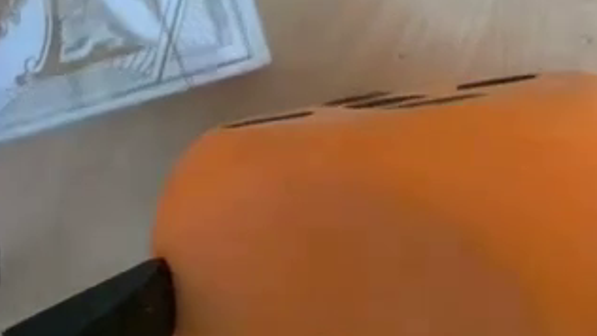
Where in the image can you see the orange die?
[216, 240]

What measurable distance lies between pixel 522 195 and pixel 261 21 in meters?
0.08

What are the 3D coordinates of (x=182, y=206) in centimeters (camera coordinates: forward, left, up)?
(10.4, 1.9, -0.7)

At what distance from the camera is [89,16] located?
0.454 ft

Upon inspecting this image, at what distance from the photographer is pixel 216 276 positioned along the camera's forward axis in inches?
4.03

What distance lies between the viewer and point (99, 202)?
15.5 cm

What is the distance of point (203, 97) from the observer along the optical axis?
14.6cm

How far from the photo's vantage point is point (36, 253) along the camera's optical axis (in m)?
0.16

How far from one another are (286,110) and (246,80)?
12mm

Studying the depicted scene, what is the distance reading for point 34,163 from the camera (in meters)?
0.15

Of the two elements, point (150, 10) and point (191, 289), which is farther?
point (150, 10)

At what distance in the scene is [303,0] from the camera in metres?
0.14

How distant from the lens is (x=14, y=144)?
0.15 meters

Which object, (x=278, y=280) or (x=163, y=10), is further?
(x=163, y=10)

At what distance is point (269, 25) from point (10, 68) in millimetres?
59

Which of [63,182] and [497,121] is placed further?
[63,182]

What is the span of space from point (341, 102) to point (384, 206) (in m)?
0.06

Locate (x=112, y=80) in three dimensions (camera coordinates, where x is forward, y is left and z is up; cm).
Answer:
(14.4, 4.2, 2.0)
